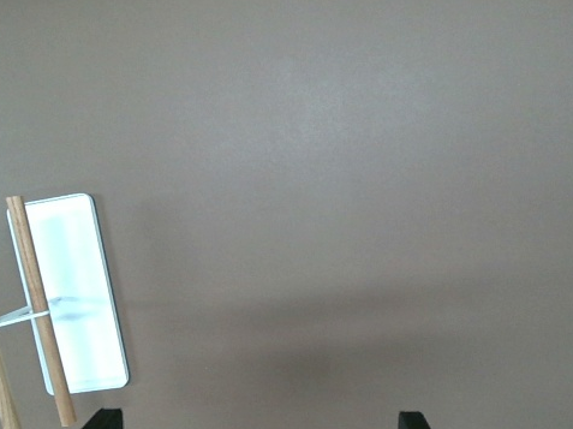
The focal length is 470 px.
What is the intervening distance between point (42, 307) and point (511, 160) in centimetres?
51.2

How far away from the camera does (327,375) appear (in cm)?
54.1

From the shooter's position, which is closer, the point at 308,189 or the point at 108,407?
the point at 308,189

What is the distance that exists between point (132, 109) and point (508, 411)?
55.8 cm

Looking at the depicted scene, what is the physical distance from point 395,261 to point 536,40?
10.86 inches

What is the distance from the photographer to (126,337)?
560mm

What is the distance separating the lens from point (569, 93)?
495 millimetres

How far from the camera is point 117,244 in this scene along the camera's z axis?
55.2 cm

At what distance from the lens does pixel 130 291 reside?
55.5cm

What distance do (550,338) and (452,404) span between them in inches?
5.33

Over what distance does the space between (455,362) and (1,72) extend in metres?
0.62

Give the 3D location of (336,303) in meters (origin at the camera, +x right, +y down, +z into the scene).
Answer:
(0.058, 0.103, 0.534)

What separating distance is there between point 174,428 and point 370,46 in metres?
0.51

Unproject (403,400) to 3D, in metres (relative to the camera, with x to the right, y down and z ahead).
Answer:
(0.138, 0.221, 0.535)

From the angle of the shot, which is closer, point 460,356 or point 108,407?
point 460,356

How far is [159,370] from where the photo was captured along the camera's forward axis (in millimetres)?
559

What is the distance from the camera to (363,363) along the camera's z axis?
0.54 meters

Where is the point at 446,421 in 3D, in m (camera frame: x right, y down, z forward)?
(0.189, 0.245, 0.532)

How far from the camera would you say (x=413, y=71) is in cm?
50.8

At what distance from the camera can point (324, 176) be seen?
1.722 ft
